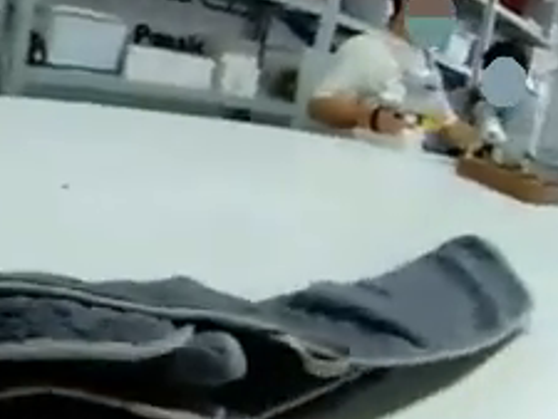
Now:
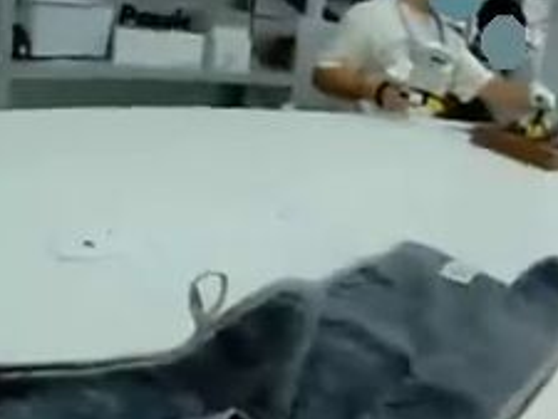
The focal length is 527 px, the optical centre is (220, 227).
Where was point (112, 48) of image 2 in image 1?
[124, 64]
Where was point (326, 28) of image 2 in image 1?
[328, 59]
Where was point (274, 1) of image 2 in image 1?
[285, 34]
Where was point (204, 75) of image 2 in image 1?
[211, 99]
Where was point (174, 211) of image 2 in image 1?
[151, 180]
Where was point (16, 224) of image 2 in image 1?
[9, 173]
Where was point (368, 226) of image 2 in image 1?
[328, 212]
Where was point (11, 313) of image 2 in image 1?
out of view
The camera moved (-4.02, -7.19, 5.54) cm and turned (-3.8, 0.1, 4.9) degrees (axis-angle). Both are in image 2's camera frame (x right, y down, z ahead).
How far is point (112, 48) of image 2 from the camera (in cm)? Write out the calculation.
Match in image 1: (124, 64)
Lens distortion: too large to triangulate
Depth ≈ 225.0 cm
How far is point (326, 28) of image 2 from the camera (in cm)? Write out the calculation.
Match in image 1: (328, 59)
Lens distortion: too large to triangulate
Depth ≈ 183.5 cm
